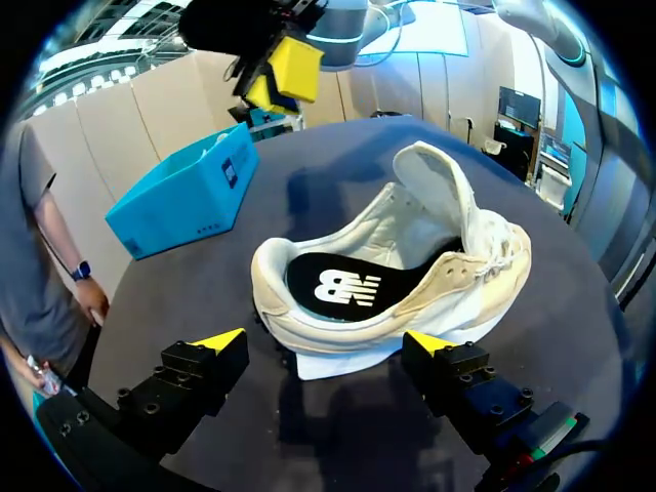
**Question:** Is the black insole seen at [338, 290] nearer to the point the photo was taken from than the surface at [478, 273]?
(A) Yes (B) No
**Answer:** B

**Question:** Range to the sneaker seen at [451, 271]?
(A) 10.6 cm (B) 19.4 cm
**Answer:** A

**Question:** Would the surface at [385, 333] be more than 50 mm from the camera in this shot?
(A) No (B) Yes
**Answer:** B

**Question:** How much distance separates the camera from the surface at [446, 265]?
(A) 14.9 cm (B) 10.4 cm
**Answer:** B

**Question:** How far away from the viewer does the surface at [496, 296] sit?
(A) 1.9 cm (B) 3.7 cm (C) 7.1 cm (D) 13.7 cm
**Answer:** D

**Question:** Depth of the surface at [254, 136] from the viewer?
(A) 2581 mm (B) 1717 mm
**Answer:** B

